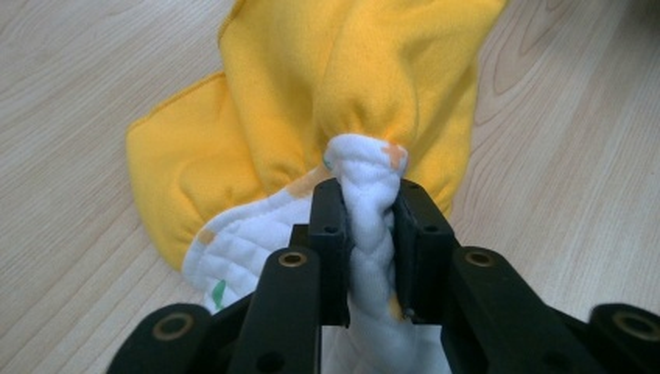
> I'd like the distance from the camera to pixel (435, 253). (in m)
It's roughly 0.074 m from the lens.
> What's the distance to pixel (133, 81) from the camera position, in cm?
Roughly 19.4 cm.
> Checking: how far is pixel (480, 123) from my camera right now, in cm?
I'd say 20.2 cm.
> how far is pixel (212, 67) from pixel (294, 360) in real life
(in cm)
Close to 19.3 cm.
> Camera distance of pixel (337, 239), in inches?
2.9 in, roughly.
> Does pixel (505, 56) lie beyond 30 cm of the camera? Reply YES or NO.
NO
